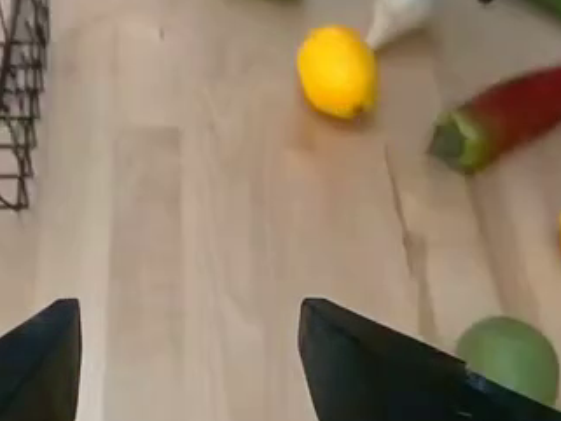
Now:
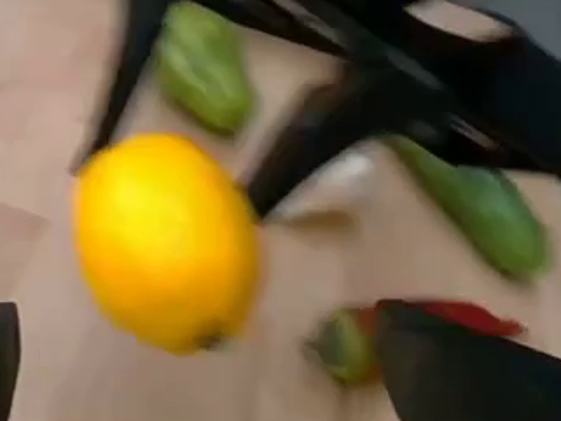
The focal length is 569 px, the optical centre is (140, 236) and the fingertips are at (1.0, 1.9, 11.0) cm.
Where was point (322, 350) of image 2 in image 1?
[440, 153]
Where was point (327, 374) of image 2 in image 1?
[452, 170]
